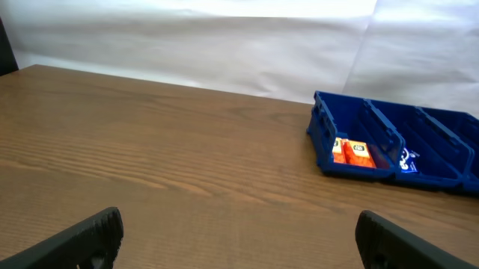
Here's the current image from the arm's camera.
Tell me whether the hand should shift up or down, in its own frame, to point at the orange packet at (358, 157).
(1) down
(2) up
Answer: (1)
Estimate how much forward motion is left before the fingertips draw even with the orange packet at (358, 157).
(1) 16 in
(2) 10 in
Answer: (2)
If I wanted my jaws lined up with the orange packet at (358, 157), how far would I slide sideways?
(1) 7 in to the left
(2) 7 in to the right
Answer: (2)
